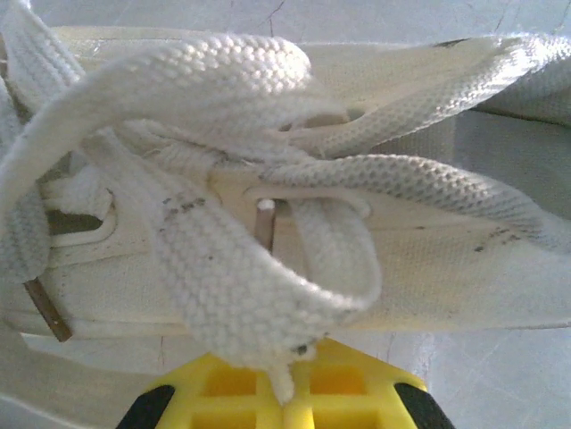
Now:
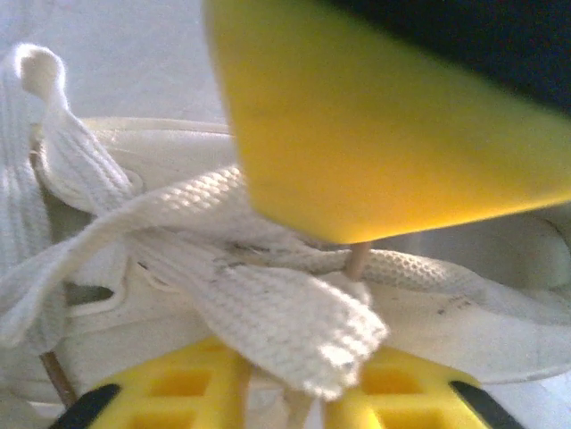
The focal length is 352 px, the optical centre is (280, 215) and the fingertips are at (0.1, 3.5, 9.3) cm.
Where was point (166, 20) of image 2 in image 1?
out of view
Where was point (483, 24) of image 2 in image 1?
out of view
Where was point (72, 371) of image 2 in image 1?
[61, 304]
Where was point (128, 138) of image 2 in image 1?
[112, 48]
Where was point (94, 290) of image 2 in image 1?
[82, 218]
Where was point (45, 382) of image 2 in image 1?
[35, 314]
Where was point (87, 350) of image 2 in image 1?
[75, 283]
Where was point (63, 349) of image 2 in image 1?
[50, 280]
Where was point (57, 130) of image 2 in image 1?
[14, 29]
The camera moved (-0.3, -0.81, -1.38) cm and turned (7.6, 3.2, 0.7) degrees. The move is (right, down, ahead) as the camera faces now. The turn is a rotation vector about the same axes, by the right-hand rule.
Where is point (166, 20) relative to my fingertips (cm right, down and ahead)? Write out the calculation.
Same point in image 1: out of view, so can't triangulate
Depth by eye ≈ 17.9 cm
Right of the camera ≈ -5.9 cm
Down from the camera ≈ -10.1 cm
From the fingertips = (right, down, depth) - fingertips = (-5.9, -10.1, 17.9) - (0.1, 3.5, 9.3) = (-6.0, -13.6, 8.6) cm
Would the fingertips close on that exact spot? no
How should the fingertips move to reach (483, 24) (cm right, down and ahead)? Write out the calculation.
Same point in image 1: out of view, so can't triangulate
Depth by eye ≈ 2.9 cm
Right of the camera = (x - centre x) * depth / focal length = (483 - 280) * 2.9 / 352 = 1.7 cm
Down from the camera = (y - centre y) * depth / focal length = (24 - 215) * 2.9 / 352 = -1.6 cm
From the fingertips = (right, down, depth) - fingertips = (1.7, -1.6, 2.9) - (0.1, 3.5, 9.3) = (1.6, -5.1, -6.4) cm
Would the fingertips close on that exact spot? no
